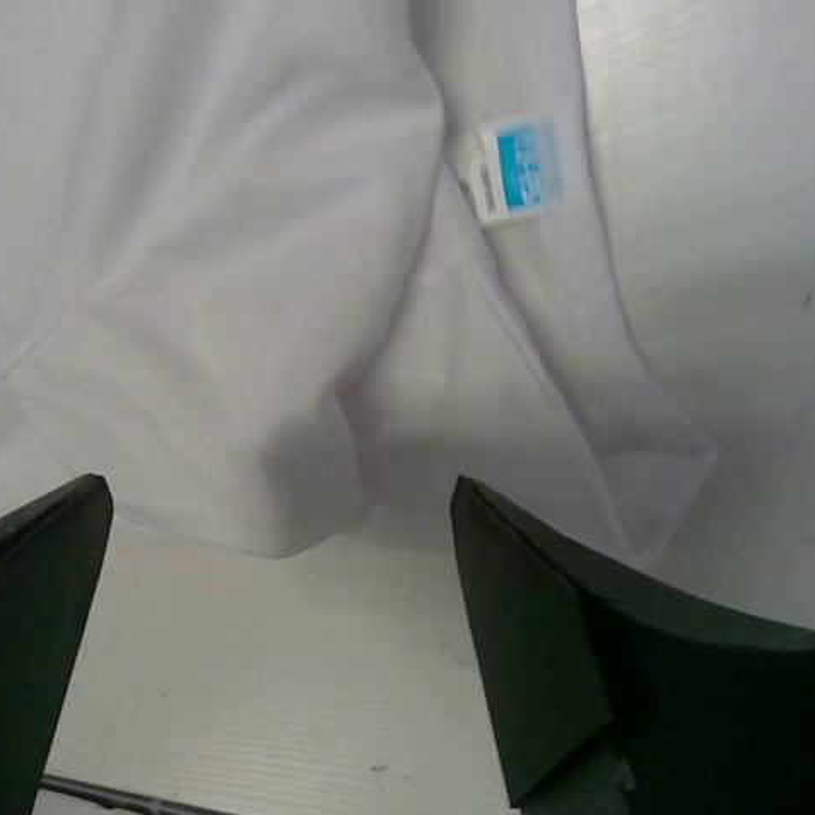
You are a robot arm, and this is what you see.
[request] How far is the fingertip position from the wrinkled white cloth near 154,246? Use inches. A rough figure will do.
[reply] 5 inches away.
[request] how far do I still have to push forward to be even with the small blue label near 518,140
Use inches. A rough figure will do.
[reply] Approximately 3 inches.
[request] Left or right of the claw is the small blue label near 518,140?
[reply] From what I can see, right.
